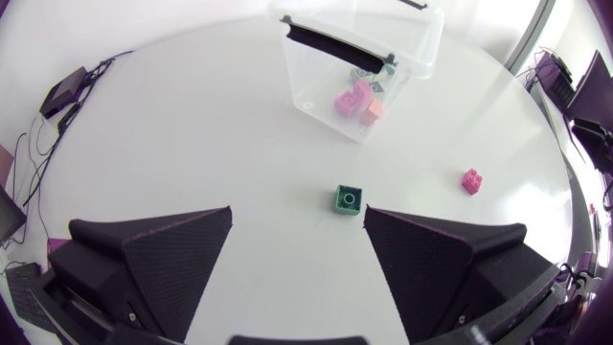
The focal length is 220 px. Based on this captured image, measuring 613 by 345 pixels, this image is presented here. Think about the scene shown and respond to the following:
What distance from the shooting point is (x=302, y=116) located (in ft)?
1.138

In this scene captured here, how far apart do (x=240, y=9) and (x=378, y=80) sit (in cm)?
51.1

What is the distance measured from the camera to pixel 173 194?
27.7cm

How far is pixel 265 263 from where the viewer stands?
23.9cm

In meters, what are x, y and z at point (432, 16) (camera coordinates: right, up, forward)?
(0.250, 0.258, 0.282)

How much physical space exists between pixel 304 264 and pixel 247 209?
0.100 m

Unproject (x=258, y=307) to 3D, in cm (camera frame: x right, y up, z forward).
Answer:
(-4.7, -18.0, 21.1)

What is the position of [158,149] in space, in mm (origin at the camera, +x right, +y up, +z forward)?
(-233, 11, 312)

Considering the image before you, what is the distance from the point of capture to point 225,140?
0.321 m

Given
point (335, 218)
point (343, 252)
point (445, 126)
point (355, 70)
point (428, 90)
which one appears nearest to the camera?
point (355, 70)

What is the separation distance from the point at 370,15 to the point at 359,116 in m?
0.252

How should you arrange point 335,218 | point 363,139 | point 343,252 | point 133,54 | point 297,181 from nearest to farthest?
1. point 343,252
2. point 335,218
3. point 297,181
4. point 363,139
5. point 133,54

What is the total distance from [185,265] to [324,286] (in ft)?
0.700

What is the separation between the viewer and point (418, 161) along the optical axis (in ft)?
1.021

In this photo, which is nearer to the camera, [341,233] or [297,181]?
[341,233]

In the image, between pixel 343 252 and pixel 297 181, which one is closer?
pixel 343 252

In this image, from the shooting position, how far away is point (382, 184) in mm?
292

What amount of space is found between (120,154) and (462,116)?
0.695 metres

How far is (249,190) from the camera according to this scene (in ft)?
0.934

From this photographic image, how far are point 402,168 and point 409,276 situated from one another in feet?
0.893

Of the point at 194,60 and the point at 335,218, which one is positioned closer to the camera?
the point at 335,218

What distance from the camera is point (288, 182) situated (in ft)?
0.956

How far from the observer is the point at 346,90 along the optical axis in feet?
0.827
